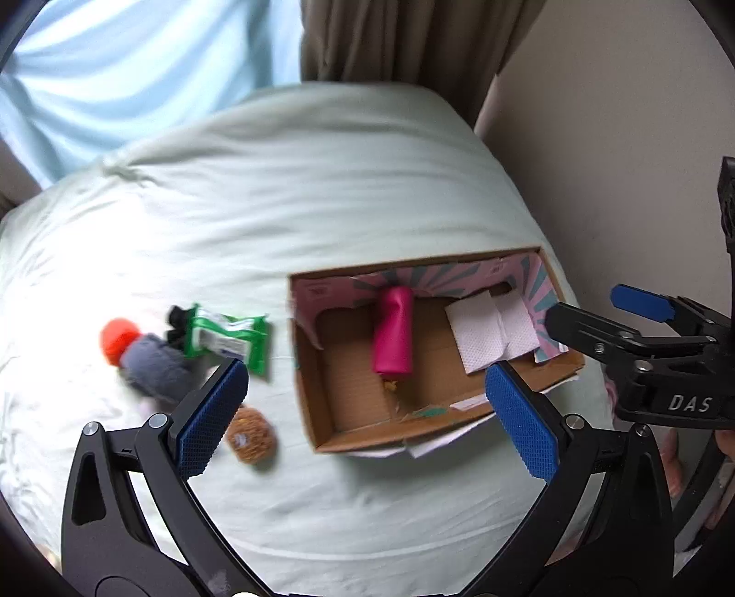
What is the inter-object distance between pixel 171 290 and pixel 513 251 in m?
0.479

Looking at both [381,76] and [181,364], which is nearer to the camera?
[181,364]

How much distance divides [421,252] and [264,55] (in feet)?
2.533

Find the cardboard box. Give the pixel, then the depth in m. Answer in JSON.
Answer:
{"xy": [317, 409], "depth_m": 0.257}

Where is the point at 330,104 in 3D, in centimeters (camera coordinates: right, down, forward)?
(-7.5, -36.8, 50.0)

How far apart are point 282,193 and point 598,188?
64.6 centimetres

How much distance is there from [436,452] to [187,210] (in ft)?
1.757

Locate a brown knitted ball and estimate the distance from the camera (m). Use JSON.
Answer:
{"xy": [251, 435], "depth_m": 0.263}

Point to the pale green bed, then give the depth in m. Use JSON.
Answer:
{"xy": [368, 193], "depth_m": 0.452}

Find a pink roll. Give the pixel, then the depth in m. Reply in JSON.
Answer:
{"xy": [393, 338], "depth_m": 0.287}

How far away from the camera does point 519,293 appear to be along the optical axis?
0.371m

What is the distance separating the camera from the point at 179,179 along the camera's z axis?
43.7 centimetres

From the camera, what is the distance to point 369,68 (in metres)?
0.569

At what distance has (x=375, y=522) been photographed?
0.252 m

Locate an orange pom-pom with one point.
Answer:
(118, 339)

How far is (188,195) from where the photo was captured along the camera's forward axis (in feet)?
1.394

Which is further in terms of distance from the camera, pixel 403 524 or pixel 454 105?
pixel 454 105

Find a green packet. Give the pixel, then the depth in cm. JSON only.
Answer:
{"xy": [228, 338], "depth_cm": 30.2}

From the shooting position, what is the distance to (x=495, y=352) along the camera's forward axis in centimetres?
34.0

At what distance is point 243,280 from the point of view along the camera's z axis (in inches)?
14.69

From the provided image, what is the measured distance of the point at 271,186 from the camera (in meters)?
0.442

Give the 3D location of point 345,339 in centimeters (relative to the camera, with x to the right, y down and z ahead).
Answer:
(-2.7, 7.1, 34.5)

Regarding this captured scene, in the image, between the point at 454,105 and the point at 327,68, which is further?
the point at 454,105
